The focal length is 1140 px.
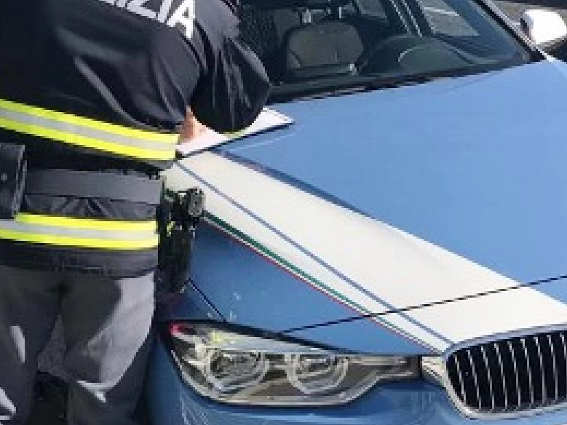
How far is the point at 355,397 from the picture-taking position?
7.97 feet

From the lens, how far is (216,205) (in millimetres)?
2835

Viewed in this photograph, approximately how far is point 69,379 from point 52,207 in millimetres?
434

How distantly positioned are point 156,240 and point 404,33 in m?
1.95

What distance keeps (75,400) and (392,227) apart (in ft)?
2.69

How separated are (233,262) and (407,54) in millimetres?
1684

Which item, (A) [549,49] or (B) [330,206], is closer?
(B) [330,206]

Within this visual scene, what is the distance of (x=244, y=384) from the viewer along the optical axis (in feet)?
8.12

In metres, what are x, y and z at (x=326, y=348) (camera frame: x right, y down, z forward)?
(0.09, 0.29, 2.44)

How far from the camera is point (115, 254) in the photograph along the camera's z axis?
97.6 inches

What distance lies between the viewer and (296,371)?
96.6 inches

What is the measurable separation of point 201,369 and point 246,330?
0.44 feet

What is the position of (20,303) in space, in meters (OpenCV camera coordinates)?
(-0.58, 0.20, 2.59)

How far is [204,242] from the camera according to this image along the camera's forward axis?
8.96ft

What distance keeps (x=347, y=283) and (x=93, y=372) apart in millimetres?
590

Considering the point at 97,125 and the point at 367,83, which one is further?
the point at 367,83

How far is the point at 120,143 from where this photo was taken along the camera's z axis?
245 cm

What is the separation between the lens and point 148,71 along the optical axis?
2.41 metres

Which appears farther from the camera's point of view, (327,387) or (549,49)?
(549,49)

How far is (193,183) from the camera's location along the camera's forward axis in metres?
2.99

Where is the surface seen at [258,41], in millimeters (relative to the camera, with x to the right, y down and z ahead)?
(-87, -590, 3941)
